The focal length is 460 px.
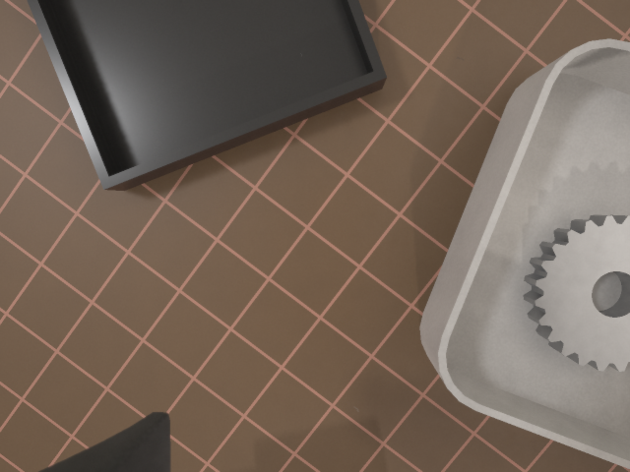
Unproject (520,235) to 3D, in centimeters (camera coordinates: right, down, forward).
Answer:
(6.6, 0.0, 15.0)

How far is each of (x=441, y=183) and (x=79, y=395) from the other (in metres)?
0.144

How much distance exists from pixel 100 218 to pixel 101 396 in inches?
2.45

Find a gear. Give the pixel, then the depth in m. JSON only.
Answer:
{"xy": [572, 288], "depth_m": 0.141}

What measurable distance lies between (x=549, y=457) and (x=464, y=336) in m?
0.052

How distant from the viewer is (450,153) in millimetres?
152

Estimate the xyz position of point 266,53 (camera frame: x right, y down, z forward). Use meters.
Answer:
(-0.016, -0.058, 0.149)

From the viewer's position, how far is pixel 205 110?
0.151 metres

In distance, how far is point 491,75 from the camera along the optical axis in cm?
14.9

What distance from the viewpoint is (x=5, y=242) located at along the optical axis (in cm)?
16.0

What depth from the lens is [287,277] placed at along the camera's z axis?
0.157m

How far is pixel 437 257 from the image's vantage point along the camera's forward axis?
154 mm

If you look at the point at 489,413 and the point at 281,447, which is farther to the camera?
the point at 281,447

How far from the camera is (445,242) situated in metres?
0.154

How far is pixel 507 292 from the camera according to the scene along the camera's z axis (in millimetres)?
151

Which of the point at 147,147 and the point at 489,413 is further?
the point at 147,147

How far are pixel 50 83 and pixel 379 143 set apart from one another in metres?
0.112
